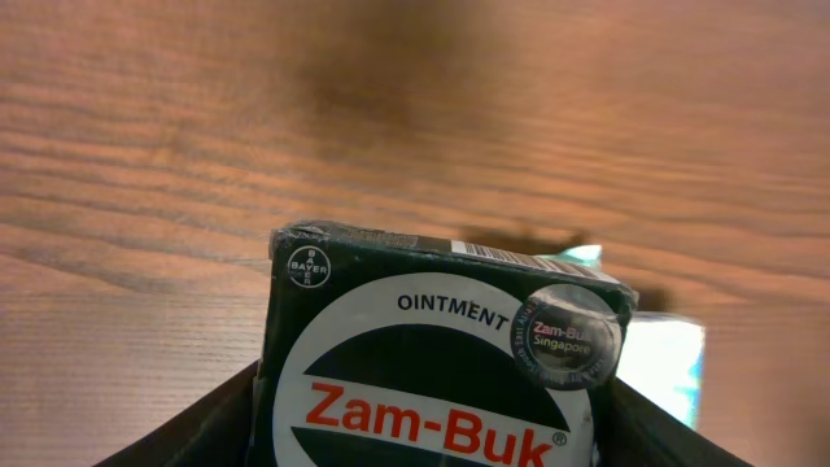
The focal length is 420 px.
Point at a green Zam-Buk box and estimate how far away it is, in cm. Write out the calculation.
Location: (442, 348)
Edge pixels: (265, 341), (609, 379)
Span in pixels = √((609 - 265)² + (379 - 341)²) = 346 px
Physical span ≈ 6.0 cm
Distance from the camera = focal length × physical span / span in pixels = 420 × 6.0 / 346 = 7.3 cm
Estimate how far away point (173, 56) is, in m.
0.196
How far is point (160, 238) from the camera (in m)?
0.201
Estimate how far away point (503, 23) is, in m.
0.228
